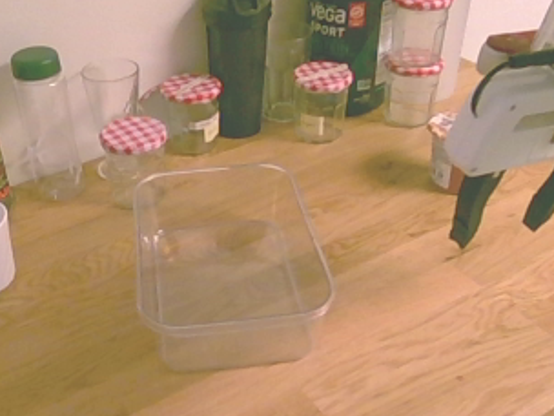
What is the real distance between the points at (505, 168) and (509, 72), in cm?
9.6
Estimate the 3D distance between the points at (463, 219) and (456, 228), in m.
0.017
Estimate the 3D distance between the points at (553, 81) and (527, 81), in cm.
2.2
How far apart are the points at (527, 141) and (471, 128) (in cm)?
5.4
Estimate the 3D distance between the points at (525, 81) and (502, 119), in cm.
3.2
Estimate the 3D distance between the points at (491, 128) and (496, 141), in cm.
1.8
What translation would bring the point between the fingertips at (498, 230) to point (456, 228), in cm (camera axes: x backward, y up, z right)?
1.8, 0.1, -4.6
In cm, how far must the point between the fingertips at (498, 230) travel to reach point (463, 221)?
5.6
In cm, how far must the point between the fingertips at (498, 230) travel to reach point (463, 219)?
5.7
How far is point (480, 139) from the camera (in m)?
0.539
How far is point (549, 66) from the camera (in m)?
0.533
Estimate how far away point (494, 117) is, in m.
0.527
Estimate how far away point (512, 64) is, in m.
0.513
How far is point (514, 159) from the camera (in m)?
0.571
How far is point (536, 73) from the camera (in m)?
0.532
